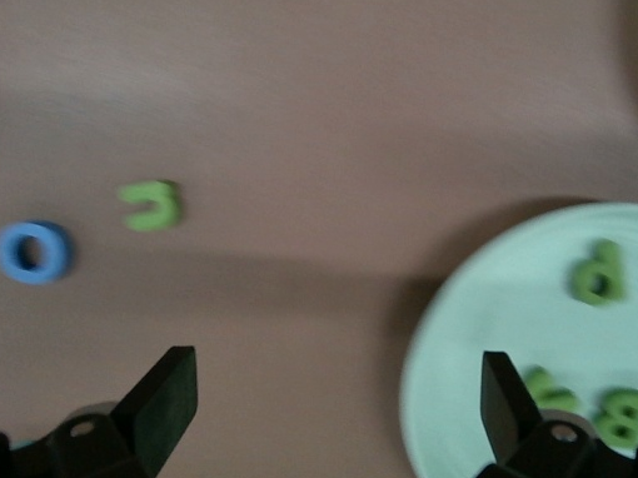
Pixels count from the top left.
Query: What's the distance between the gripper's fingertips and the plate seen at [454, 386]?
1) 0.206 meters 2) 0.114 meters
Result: 2
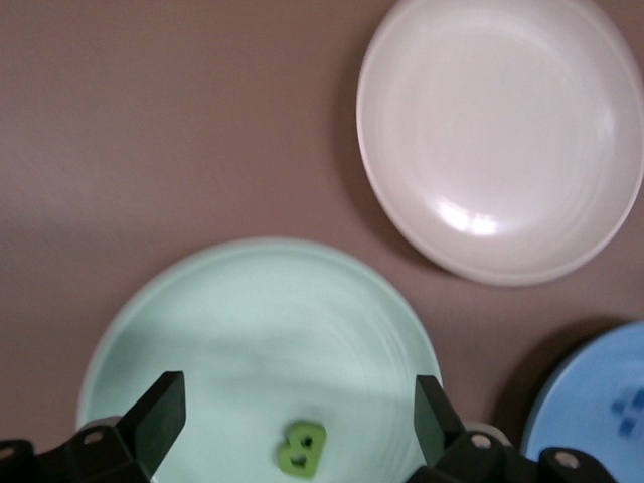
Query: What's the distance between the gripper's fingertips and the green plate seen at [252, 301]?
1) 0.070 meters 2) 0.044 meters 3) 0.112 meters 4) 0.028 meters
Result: 1
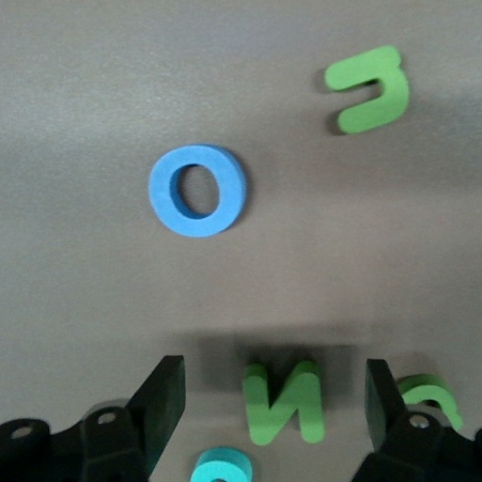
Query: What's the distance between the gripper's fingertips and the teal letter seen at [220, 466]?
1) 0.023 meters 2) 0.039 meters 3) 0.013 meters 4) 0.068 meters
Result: 2
